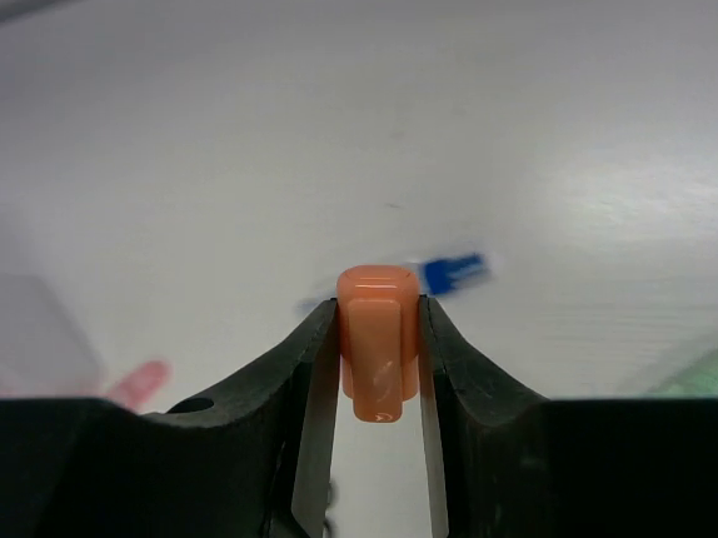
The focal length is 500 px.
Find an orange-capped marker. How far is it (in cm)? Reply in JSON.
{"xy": [377, 295], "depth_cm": 13.3}
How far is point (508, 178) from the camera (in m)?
0.32
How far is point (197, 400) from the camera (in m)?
0.08
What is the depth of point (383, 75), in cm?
36.2
